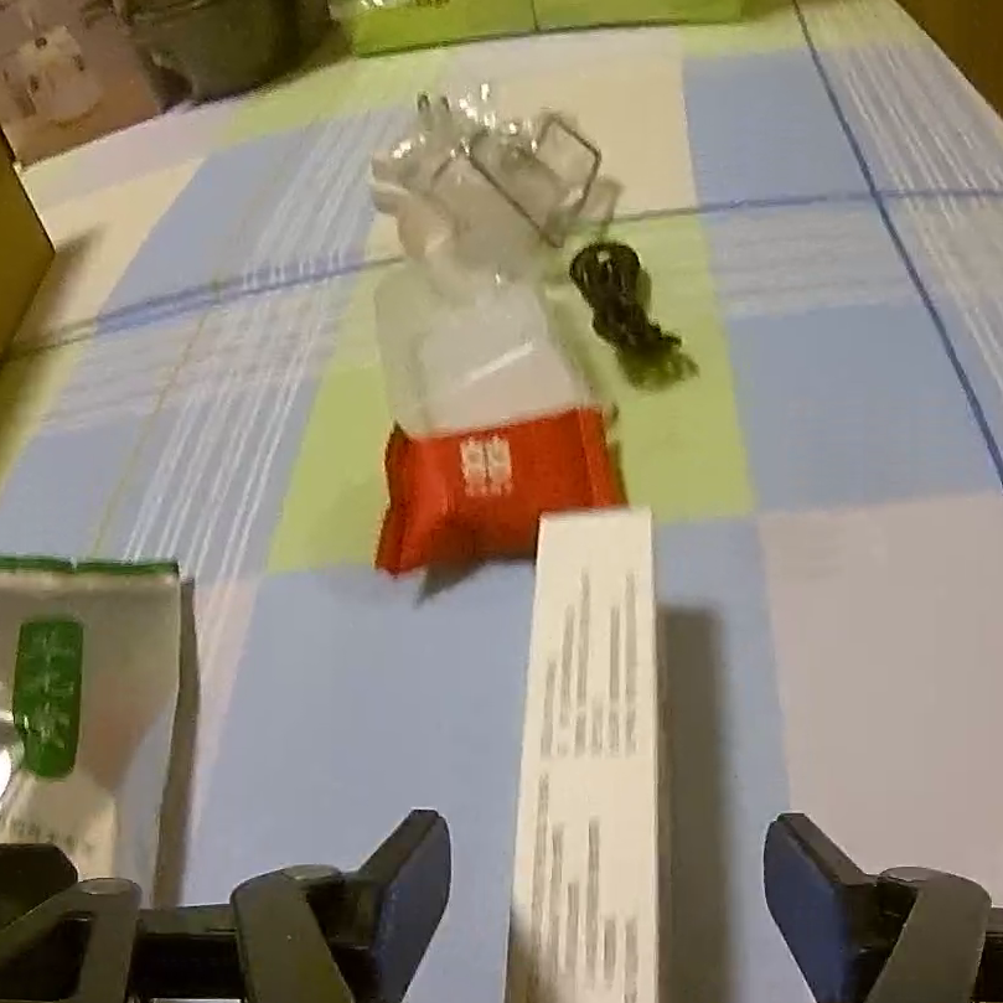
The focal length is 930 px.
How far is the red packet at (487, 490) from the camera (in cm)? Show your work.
Physical size ≈ 6.5 cm
Edges: (389, 501), (617, 477)
Apparent size = √((617 − 389)² + (501 − 477)²) = 229 px
Depth = focal length × physical size ÷ apparent size = 930 × 6.5 ÷ 229 = 26.4 cm
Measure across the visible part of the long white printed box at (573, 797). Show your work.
Physical size ≈ 2.0 cm
Edges: (518, 797), (658, 798)
Apparent size = √((658 − 518)² + (798 − 797)²) = 140 px
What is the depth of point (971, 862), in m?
0.189
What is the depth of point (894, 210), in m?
0.345
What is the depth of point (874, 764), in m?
0.208
